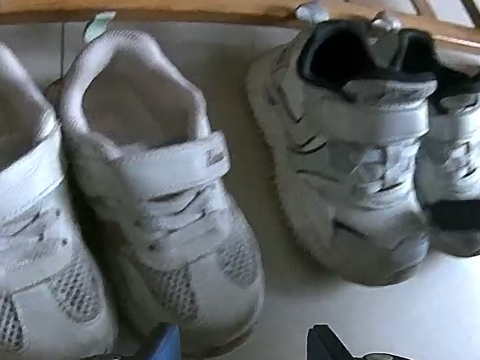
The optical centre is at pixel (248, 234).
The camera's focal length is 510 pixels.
(1) where is the white sneaker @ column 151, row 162 relative to the camera? answer as x, y, z in cm, using x right, y down, z forward.
Solution: -3.4, -2.1, 18.7
